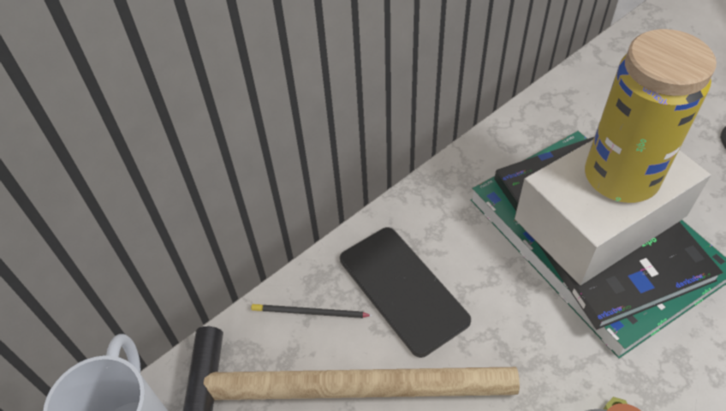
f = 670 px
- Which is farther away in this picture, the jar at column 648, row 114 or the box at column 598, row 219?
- the box
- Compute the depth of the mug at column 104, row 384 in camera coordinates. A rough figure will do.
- 23 inches
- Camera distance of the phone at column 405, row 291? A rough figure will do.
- 27 inches
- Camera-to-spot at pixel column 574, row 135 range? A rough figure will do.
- 31 inches
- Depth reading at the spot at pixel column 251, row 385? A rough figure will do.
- 24 inches
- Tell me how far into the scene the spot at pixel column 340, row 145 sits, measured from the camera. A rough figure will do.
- 36 inches
